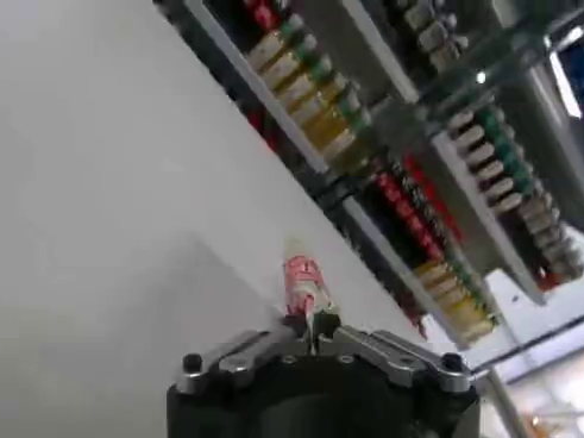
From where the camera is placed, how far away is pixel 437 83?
1.232m

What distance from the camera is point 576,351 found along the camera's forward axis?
7.974ft

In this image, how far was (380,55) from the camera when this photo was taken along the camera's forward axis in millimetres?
1206

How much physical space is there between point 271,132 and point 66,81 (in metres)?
1.211

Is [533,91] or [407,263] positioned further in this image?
[407,263]

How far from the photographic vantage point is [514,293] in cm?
172.9

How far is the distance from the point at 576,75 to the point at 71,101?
153.4cm

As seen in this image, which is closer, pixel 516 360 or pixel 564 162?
pixel 564 162

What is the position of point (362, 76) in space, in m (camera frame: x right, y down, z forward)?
(0.266, -0.540, 1.502)

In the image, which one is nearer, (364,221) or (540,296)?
(364,221)

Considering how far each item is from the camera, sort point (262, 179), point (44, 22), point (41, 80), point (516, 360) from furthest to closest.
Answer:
1. point (516, 360)
2. point (262, 179)
3. point (44, 22)
4. point (41, 80)

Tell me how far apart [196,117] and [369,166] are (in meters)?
0.876

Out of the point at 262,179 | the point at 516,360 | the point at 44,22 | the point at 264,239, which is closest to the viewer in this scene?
the point at 44,22

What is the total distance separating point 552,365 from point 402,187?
1.986 metres

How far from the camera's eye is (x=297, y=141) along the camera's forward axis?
1.264m

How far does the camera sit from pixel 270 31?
1.161 metres

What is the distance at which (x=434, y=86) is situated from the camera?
1.236 meters

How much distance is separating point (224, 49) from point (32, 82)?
1.014m

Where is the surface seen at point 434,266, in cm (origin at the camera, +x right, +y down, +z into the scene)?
(54.0, 17.8, 149.0)

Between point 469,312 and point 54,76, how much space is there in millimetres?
1650

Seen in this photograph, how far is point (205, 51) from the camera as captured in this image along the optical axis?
1.366 m

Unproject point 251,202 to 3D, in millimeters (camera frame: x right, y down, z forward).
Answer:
(-40, -16, 392)

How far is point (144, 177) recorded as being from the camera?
10.31 inches
